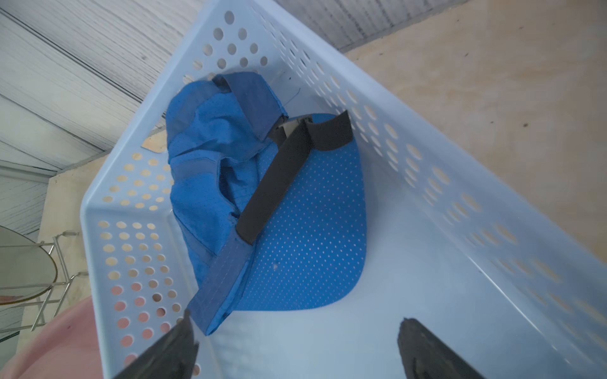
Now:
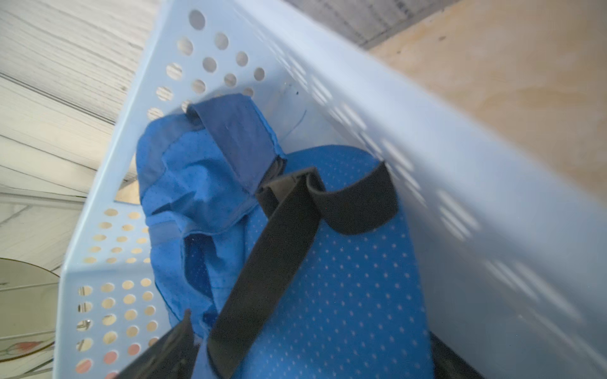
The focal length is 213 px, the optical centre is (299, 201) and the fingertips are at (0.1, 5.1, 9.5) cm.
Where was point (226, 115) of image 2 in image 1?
[245, 85]
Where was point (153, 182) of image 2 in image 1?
[181, 131]
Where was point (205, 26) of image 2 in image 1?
[233, 22]
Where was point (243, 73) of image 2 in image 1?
[253, 58]
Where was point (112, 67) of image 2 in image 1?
[141, 39]
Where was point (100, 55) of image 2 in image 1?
[135, 28]
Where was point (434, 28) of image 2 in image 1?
[377, 47]
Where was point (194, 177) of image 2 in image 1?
[218, 127]
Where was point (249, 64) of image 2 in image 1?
[258, 53]
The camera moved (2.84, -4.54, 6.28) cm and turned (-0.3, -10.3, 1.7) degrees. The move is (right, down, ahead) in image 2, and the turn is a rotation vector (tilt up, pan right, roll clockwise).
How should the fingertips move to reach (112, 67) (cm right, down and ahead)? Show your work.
In image 1: (141, 39)
Lens distortion: small
With the camera's turn undone = (141, 39) rotated by (0.3, 10.3, -1.7) degrees = (189, 58)
Disparity in x = 189 − 112 = 77 px
Pixels from centre = 189 − 299 = -110 px
Depth = (focal length × move right − pixels from centre × move ahead) / disparity = (213 × 2.84 − (-110) × 6.28) / 77 = (604.92 − (-690.8)) / 77 = 1295.72 / 77 = 16.8 cm
Right of the camera ≈ -14.7 cm
Down from the camera ≈ -9.9 cm
Offset = (right, down, depth) − fingertips = (-14.7, -9.9, 16.8) − (0.1, 5.1, 9.5) = (-14.8, -15.0, 7.3) cm
Between the fingers? no
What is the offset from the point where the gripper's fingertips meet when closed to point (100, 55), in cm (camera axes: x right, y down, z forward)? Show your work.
In image 1: (135, 28)
Lens distortion: small
With the camera's turn undone = (135, 28) rotated by (0.3, 10.3, -1.7) degrees = (184, 49)
Disparity in x = 184 − 100 = 84 px
Pixels from centre = 184 − 299 = -115 px
Depth = (focal length × move right − pixels from centre × move ahead) / disparity = (213 × 2.84 − (-115) × 6.28) / 84 = (604.92 − (-722.2)) / 84 = 1327.12 / 84 = 15.8 cm
Right of the camera ≈ -14.8 cm
Down from the camera ≈ -10.2 cm
Offset = (right, down, depth) − fingertips = (-14.8, -10.2, 15.8) − (0.1, 5.1, 9.5) = (-14.9, -15.3, 6.3) cm
Between the fingers? no
